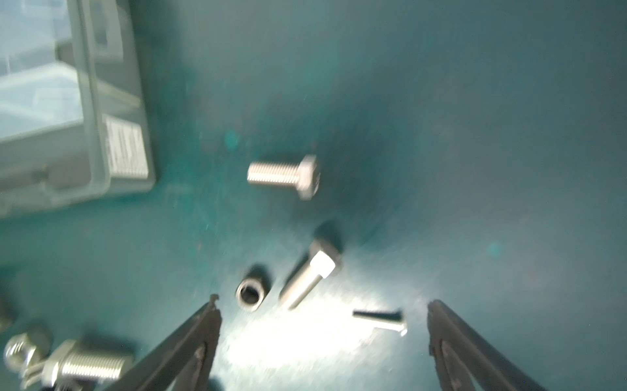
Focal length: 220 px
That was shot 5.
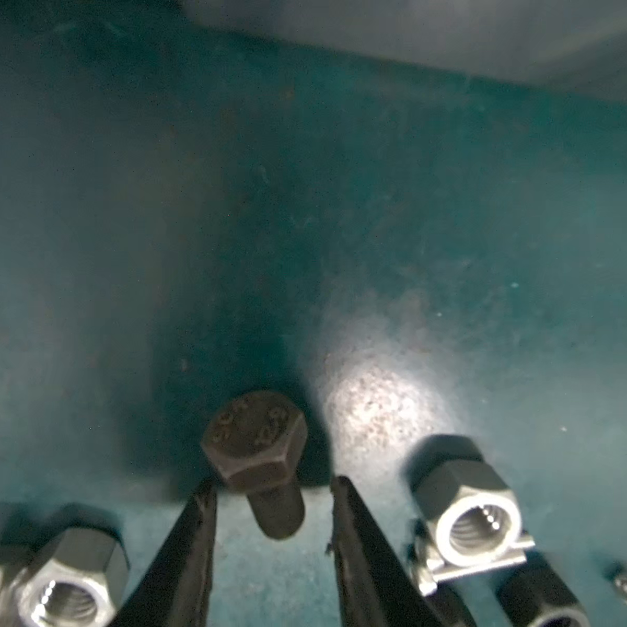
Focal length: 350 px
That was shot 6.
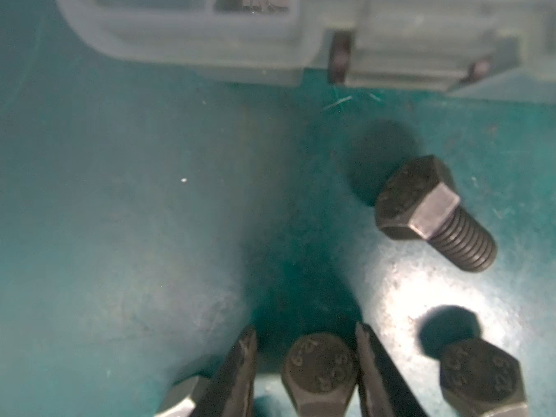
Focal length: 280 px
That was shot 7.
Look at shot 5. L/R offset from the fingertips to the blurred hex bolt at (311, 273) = Left 7 mm
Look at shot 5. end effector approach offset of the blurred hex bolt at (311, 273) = 55 mm
